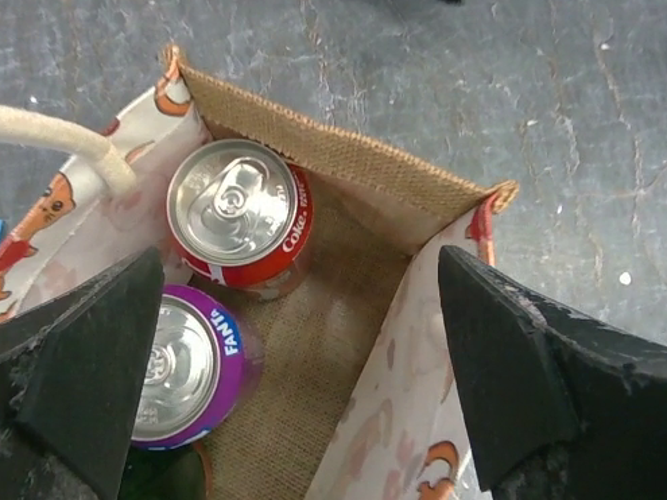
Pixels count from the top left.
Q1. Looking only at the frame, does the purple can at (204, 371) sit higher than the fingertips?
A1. No.

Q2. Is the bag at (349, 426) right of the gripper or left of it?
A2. Right, I think.

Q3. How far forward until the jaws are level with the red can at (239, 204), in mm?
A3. The red can at (239, 204): 51 millimeters.

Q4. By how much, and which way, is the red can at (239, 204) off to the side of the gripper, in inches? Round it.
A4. For the red can at (239, 204): 1 inch to the left.

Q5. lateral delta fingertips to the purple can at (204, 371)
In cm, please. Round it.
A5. Looks like 4 centimeters to the left.

